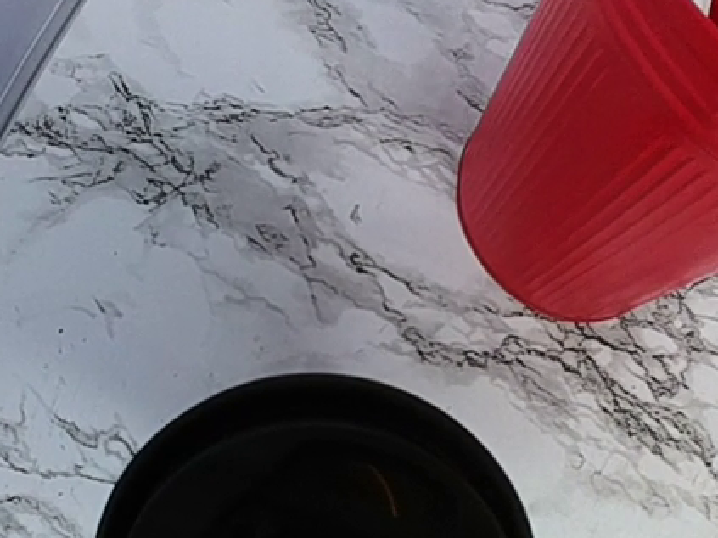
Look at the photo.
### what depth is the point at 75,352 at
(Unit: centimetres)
21.0 cm

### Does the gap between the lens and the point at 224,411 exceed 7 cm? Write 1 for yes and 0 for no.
1

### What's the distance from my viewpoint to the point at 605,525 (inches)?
8.1 in

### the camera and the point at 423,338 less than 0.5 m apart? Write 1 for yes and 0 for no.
1

